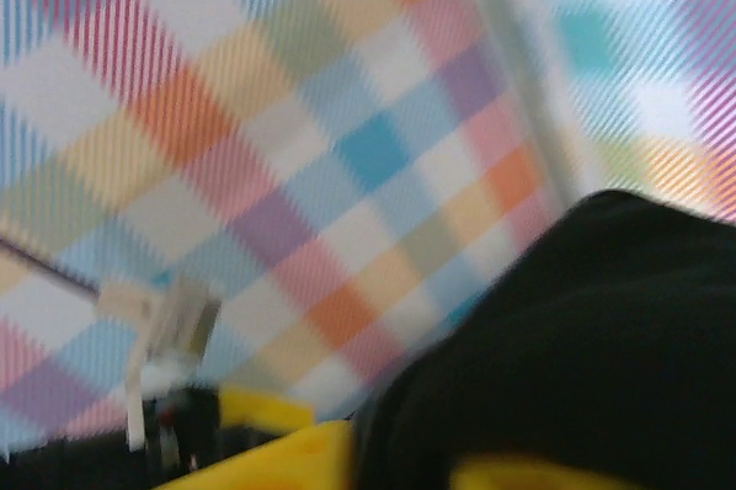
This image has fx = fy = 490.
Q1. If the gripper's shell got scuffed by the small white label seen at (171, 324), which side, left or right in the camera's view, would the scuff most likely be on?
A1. Left.

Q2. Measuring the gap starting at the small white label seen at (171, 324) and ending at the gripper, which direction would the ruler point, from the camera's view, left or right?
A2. Right.

